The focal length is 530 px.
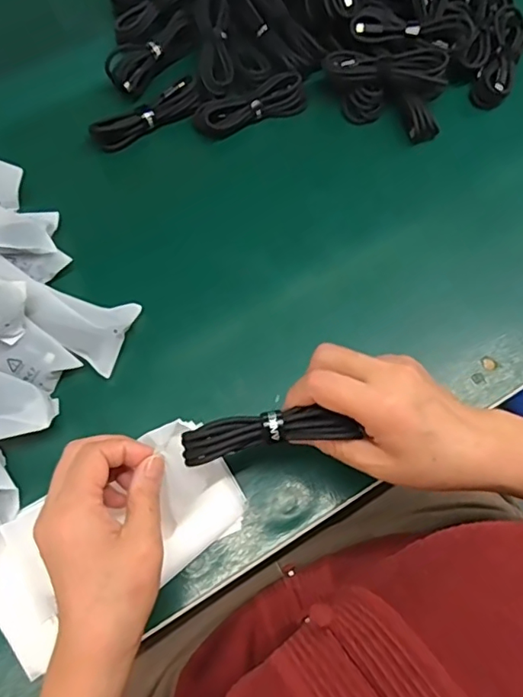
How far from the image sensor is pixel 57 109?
51.1cm

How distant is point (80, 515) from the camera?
0.922 feet

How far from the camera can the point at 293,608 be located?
13.95 inches

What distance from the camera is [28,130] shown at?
1.648 ft

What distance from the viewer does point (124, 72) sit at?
506mm

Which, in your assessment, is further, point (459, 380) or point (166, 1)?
point (166, 1)

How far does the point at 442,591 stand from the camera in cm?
23.3

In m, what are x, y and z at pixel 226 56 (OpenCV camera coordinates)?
(-0.034, -0.288, 0.522)

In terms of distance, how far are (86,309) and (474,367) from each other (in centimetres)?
31.2

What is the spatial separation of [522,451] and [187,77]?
0.435 m

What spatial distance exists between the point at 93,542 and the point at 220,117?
405 millimetres

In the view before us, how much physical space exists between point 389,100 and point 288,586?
44.0cm

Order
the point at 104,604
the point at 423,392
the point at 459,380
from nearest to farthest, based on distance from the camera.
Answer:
1. the point at 104,604
2. the point at 423,392
3. the point at 459,380

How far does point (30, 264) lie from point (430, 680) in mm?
391

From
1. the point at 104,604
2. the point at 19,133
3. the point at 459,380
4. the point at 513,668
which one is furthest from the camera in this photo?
the point at 19,133

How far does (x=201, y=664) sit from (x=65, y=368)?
0.241m

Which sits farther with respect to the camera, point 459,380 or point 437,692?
point 459,380

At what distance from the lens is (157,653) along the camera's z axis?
1.404ft

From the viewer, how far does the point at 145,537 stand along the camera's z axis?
0.291 metres

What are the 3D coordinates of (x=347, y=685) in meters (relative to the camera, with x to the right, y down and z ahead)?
(0.035, 0.137, 0.214)

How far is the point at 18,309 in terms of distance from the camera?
1.250 ft

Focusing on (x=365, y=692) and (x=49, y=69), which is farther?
(x=49, y=69)

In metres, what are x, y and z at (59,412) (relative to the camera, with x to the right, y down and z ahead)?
(-0.159, 0.050, 0.412)
